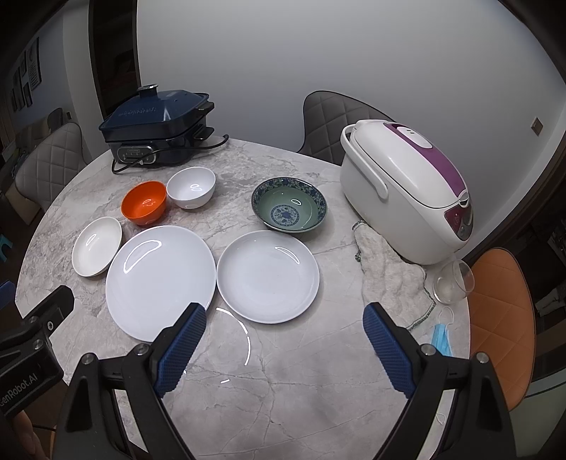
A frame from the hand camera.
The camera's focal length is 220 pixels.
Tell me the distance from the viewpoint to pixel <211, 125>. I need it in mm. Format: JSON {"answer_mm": 1001}
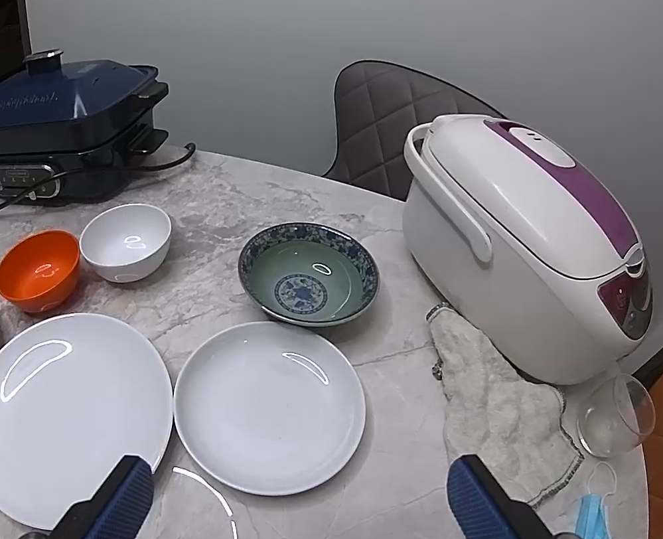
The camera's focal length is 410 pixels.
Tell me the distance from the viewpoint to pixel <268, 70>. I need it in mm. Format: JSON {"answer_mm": 920}
